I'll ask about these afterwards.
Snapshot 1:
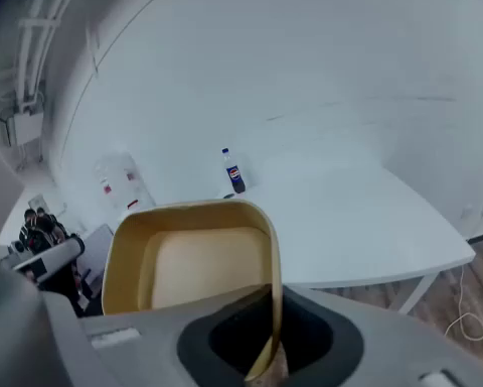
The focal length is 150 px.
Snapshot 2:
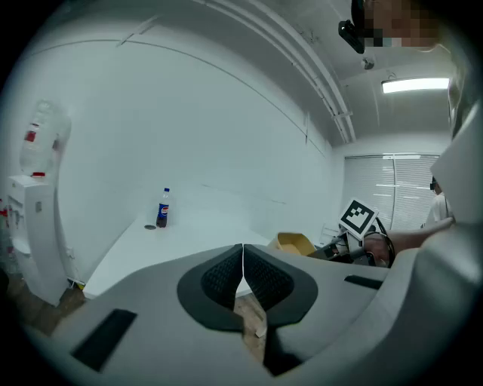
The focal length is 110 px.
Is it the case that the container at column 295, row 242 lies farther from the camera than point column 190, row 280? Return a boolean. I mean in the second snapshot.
true
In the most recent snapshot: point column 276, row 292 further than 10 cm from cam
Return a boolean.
false
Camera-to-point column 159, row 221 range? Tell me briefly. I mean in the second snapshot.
Maybe 58.7 cm.
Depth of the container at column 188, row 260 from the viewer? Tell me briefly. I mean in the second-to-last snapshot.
15.4 cm.
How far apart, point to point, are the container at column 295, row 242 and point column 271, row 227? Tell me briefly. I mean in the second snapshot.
It's about 104.2 cm.
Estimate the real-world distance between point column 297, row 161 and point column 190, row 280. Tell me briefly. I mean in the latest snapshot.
Close to 175.1 cm.
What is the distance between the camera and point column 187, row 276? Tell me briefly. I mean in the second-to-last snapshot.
14.7 cm from the camera.
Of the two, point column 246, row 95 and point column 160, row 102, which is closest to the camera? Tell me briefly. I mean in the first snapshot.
It's point column 246, row 95.
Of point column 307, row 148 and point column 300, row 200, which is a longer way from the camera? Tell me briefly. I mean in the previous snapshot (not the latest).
Point column 307, row 148, it's more distant.
